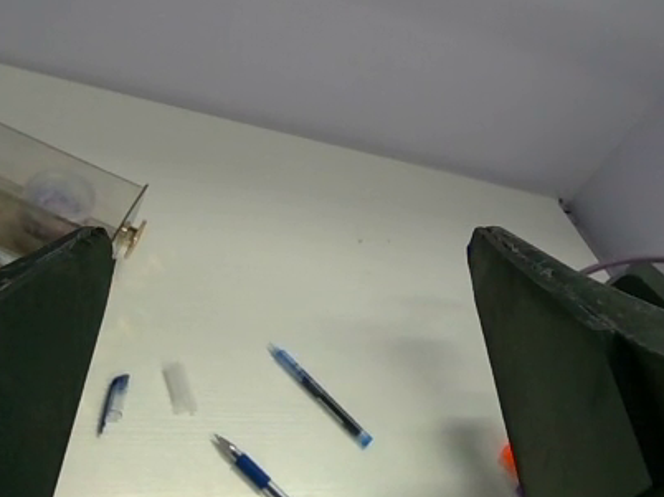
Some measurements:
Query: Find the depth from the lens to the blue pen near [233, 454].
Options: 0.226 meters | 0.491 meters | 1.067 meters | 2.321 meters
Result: 0.491 meters
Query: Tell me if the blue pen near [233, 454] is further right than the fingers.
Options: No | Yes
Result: No
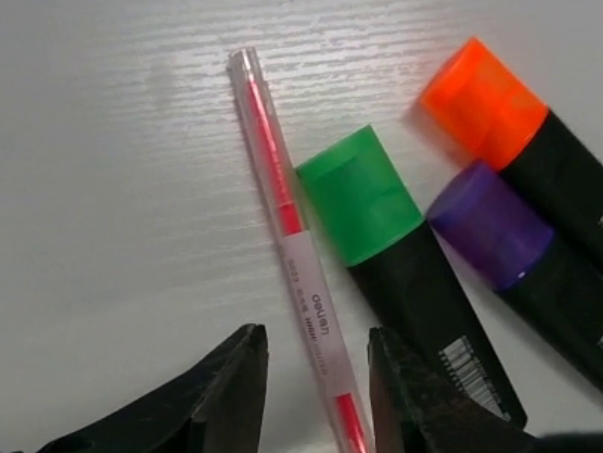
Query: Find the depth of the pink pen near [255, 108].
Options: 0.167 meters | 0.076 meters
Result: 0.167 meters
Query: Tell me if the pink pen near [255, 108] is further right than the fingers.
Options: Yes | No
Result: No
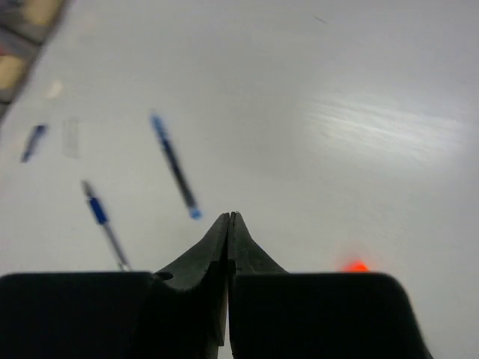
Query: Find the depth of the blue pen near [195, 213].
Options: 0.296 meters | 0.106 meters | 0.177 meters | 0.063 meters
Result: 0.296 meters
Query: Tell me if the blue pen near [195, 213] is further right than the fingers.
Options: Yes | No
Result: No
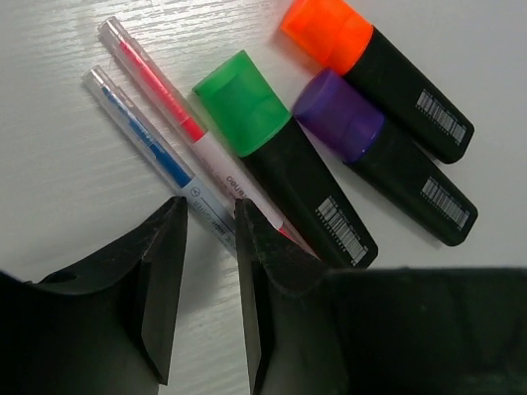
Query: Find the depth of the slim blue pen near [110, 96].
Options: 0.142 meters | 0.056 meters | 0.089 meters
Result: 0.142 meters
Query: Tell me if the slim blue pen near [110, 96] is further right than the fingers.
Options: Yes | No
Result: No
